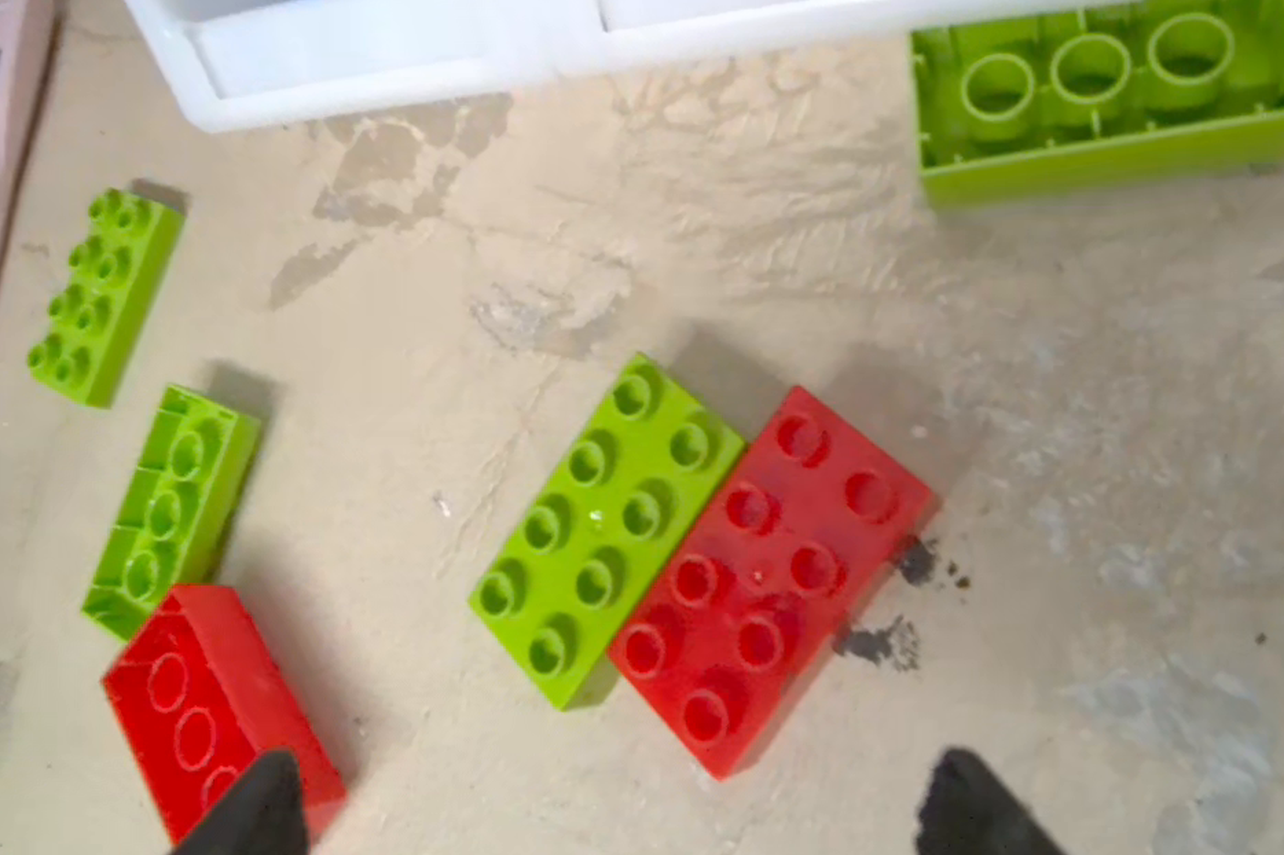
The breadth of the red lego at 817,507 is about 3.2 cm.
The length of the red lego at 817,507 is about 6.2 cm.
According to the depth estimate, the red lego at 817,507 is 17.5 cm from the camera.
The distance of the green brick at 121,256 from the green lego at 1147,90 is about 28.5 cm.
